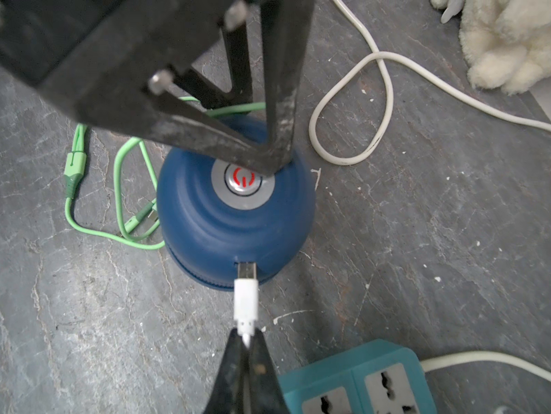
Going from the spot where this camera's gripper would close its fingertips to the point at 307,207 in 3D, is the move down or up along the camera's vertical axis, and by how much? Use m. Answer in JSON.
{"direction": "up", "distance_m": 0.051}

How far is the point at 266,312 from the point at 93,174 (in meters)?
0.192

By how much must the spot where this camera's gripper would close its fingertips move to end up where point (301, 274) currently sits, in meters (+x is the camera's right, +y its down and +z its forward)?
(0.032, 0.006, 0.120)

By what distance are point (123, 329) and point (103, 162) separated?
0.450 ft

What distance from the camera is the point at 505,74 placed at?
0.321 meters

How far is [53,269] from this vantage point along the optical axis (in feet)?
0.540

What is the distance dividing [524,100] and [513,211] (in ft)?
0.572

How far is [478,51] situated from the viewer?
0.345 m

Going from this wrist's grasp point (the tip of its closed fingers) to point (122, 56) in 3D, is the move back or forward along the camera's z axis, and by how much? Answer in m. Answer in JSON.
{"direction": "back", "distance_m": 0.049}

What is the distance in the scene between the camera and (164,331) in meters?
0.173

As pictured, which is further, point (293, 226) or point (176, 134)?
point (293, 226)

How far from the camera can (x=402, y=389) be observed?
0.586ft

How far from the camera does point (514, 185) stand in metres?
0.313

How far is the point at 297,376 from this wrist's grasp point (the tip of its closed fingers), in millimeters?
113

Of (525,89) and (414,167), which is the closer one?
(414,167)

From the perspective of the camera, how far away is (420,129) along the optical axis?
30.4 centimetres

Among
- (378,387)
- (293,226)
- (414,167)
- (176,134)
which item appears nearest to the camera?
(176,134)

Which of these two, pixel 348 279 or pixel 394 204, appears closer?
pixel 348 279

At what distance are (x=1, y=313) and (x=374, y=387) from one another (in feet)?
0.909

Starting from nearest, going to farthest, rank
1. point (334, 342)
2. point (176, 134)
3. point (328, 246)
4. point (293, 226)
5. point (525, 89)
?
point (176, 134) → point (293, 226) → point (334, 342) → point (328, 246) → point (525, 89)

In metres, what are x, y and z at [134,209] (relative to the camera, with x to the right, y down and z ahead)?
(-0.126, 0.002, 0.193)

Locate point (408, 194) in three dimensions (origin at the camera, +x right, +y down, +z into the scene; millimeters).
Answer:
(143, -13, 271)

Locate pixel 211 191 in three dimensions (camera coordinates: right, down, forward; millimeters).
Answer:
(-27, -6, 93)

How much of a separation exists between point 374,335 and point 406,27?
390 mm

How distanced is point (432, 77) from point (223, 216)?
1.198ft

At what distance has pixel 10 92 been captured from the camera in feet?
0.636

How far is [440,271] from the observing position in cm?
25.2
